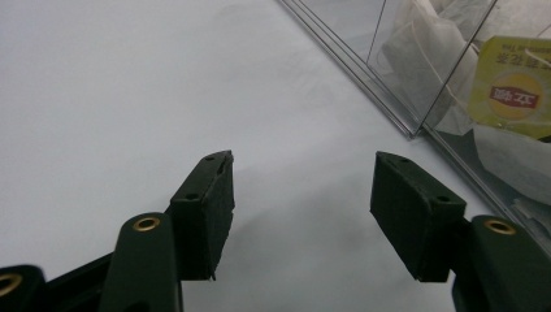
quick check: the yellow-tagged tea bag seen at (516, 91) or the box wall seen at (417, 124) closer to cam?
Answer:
yellow-tagged tea bag
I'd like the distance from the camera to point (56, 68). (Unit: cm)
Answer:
17.8
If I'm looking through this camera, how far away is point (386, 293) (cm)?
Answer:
10.2
